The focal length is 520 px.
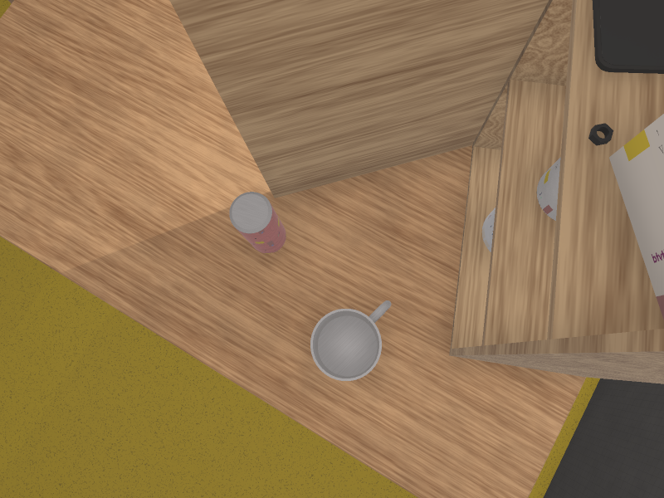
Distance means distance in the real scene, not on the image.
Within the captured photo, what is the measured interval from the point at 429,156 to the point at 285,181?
0.727 feet

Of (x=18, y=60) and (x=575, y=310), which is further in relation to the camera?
(x=18, y=60)

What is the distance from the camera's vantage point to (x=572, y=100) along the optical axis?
372mm

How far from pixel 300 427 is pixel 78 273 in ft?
3.042

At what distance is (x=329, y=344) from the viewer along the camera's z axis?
0.722 meters

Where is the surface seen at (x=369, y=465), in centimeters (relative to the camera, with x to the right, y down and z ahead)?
(5.0, 28.8, 69.1)

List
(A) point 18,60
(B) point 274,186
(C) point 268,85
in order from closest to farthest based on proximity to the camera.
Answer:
(C) point 268,85
(B) point 274,186
(A) point 18,60

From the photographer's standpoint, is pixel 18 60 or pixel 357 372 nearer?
pixel 357 372

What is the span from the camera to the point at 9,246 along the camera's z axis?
1.665m

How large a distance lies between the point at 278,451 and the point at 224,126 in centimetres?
104.0

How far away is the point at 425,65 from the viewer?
513 millimetres

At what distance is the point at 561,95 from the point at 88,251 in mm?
672

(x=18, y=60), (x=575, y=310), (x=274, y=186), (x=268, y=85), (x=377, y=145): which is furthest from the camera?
(x=18, y=60)

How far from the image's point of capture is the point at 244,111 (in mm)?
507

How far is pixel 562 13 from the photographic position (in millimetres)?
466

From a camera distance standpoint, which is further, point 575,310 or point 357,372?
point 357,372

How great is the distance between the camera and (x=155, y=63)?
0.831m

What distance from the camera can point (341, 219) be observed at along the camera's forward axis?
30.00 inches

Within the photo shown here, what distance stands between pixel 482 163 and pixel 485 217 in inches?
3.22

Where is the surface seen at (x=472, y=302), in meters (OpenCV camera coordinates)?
(0.195, 0.074, 0.718)

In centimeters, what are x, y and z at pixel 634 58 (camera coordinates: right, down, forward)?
(21.4, -13.5, 36.7)

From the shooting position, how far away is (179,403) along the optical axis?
60.52 inches

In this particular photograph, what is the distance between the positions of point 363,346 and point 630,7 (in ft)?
1.621
